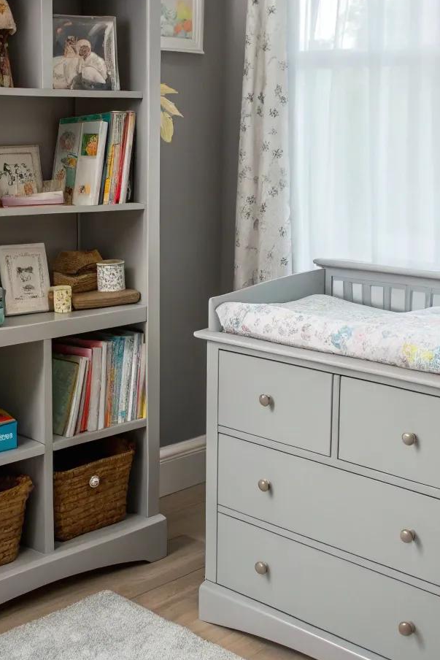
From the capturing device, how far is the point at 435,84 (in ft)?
9.25

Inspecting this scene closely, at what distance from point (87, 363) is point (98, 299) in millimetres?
180

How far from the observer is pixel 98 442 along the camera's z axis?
3.02 m

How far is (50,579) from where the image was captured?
271cm

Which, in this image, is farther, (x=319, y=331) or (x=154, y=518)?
(x=154, y=518)

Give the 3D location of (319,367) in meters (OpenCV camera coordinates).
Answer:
(0.23, 0.08, 2.29)

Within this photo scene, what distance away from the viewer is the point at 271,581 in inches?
97.4

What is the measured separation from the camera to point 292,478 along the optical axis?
239cm

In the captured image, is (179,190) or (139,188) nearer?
(139,188)

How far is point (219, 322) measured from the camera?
8.47ft

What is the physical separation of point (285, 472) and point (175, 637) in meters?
0.51

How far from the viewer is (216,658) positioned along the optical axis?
241 cm

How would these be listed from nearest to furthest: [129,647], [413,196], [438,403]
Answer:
[438,403] → [129,647] → [413,196]

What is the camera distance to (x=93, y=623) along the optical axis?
101 inches

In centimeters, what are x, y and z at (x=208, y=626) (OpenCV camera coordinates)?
(-3, 75, 260)

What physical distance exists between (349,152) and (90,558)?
4.66 ft

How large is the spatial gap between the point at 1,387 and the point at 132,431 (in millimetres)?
444

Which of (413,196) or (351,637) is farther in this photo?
(413,196)

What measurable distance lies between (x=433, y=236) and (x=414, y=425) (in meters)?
0.92

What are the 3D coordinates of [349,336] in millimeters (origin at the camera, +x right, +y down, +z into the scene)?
(289, 15, 2238)

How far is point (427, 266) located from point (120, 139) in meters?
0.97

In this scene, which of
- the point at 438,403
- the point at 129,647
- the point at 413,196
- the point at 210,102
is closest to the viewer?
the point at 438,403

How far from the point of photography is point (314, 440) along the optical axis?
2331mm
